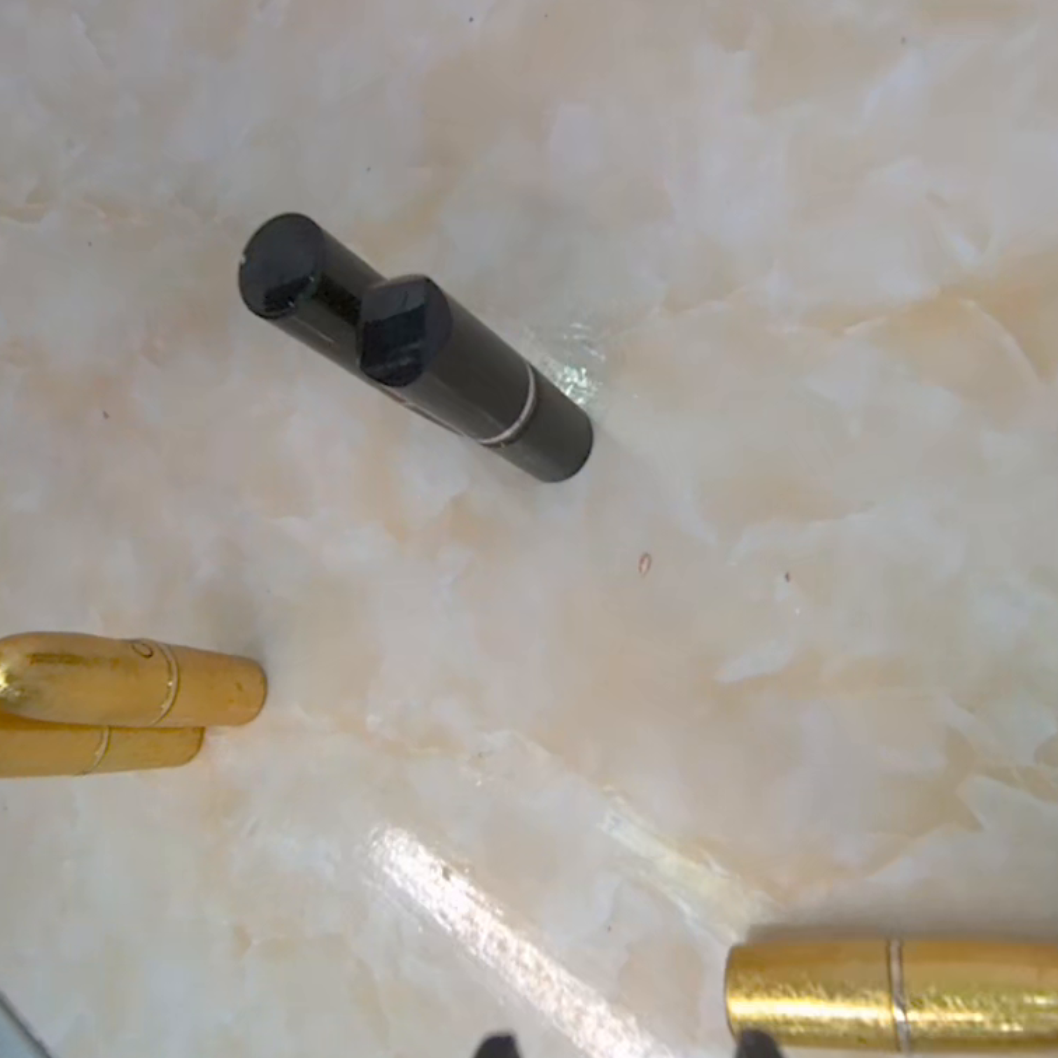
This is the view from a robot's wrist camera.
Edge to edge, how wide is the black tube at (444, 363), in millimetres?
19
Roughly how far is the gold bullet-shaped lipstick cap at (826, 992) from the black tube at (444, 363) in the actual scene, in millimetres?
130
